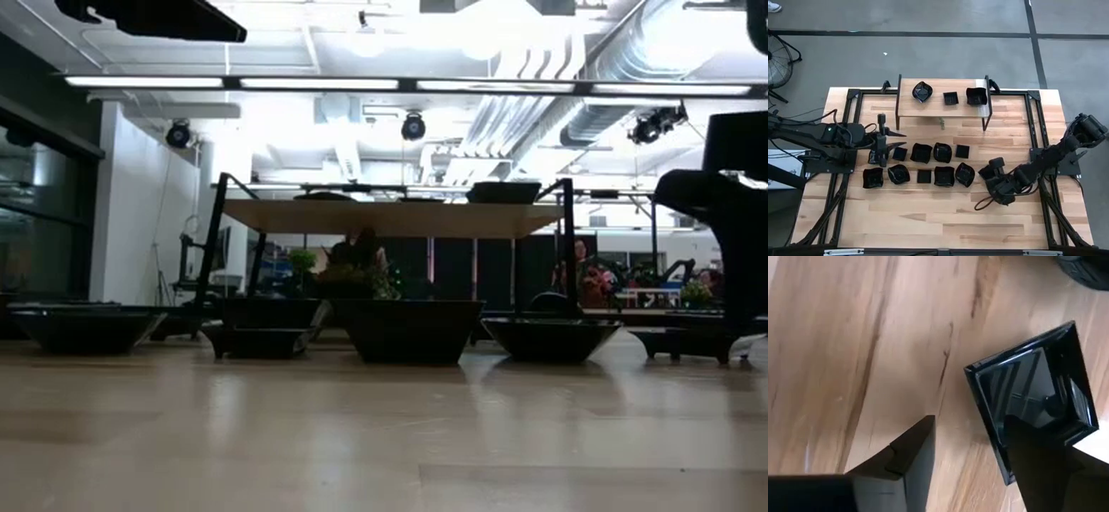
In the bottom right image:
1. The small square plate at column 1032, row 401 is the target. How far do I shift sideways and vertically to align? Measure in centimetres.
3.2 centimetres to the right and 0.5 centimetres up.
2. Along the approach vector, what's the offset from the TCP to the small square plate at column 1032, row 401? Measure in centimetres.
1.4 centimetres from the fingertips.
